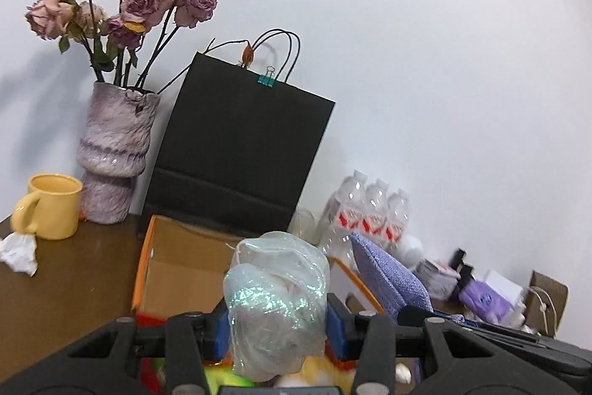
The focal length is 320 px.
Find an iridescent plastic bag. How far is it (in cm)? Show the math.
Position in the image: (274, 285)
Endpoints: (229, 311), (325, 299)
Span in pixels = √((325 − 229)² + (311 − 299)²) = 97 px
Physical span ≈ 4.0 cm
Distance = focal length × physical span / span in pixels = 320 × 4.0 / 97 = 13.2 cm
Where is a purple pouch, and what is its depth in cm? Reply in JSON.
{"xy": [478, 297], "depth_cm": 64.7}
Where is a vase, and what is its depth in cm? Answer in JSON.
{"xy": [115, 141], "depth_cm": 43.7}
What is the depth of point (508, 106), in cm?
70.0
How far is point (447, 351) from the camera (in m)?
0.07
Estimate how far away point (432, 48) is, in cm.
60.5
